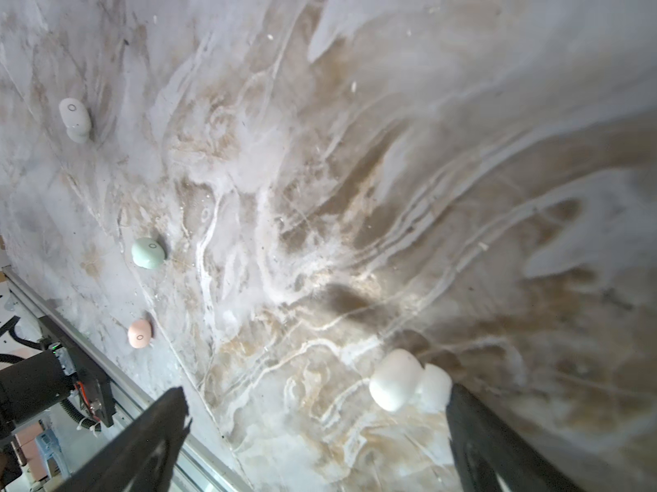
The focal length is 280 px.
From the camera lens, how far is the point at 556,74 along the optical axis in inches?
2.65

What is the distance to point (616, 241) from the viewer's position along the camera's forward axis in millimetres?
69

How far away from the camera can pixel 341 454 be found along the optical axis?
0.136 metres

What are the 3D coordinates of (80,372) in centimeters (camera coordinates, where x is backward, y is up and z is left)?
(-32.2, -14.4, 30.2)

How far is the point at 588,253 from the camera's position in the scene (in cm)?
7.2

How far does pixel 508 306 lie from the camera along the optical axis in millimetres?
84

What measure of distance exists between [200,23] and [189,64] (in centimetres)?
1.7

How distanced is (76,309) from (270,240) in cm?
32.9

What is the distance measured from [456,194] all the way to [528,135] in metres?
0.021

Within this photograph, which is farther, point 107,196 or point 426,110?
point 107,196

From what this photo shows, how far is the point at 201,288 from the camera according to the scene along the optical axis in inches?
6.45

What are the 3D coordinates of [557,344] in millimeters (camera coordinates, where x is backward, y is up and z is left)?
(-80, -26, -64)

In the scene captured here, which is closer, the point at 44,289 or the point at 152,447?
the point at 152,447

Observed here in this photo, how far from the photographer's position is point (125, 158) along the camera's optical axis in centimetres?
17.5

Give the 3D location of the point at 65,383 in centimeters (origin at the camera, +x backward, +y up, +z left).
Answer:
(-32.6, -15.9, 32.5)

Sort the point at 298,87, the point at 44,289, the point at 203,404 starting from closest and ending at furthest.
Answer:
the point at 298,87, the point at 203,404, the point at 44,289

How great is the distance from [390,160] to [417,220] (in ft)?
0.067

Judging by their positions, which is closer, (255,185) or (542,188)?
(542,188)

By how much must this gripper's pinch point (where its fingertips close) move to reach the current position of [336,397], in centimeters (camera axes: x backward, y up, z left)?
(-3.3, -1.6, -0.9)

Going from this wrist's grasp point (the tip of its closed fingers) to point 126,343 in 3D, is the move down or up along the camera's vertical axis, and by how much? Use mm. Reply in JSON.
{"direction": "down", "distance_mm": 35}

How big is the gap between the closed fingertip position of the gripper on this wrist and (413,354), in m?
0.039

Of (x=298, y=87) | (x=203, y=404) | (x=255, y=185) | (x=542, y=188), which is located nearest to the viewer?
(x=542, y=188)

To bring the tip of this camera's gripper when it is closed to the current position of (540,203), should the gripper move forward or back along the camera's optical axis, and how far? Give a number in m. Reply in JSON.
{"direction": "back", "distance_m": 0.020}

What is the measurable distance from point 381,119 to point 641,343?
8.7 cm

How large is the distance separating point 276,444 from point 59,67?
28.8cm

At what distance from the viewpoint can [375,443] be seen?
0.123 meters

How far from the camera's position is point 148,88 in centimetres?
14.6
